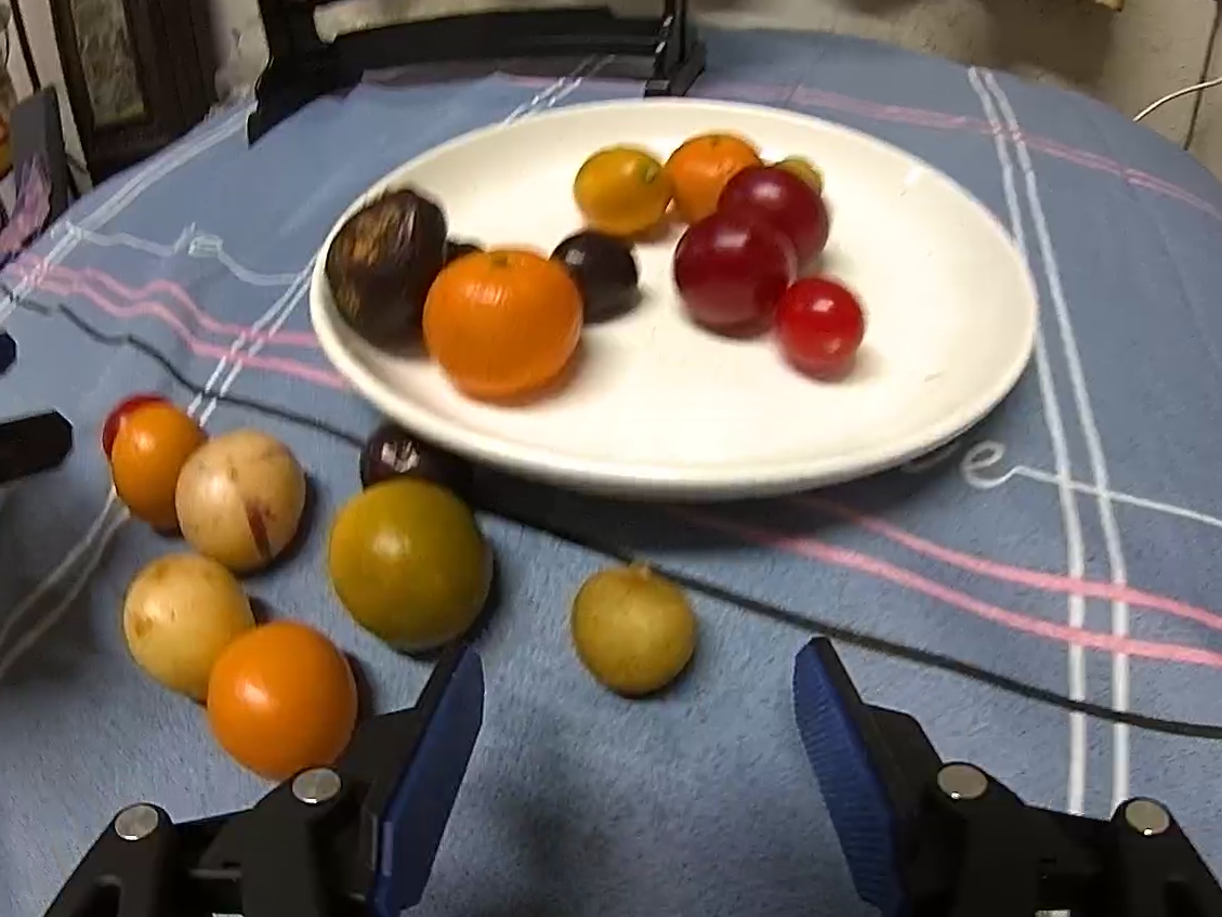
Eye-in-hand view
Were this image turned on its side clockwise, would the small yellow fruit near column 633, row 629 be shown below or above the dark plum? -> below
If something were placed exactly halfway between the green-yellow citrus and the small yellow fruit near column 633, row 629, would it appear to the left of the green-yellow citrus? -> no
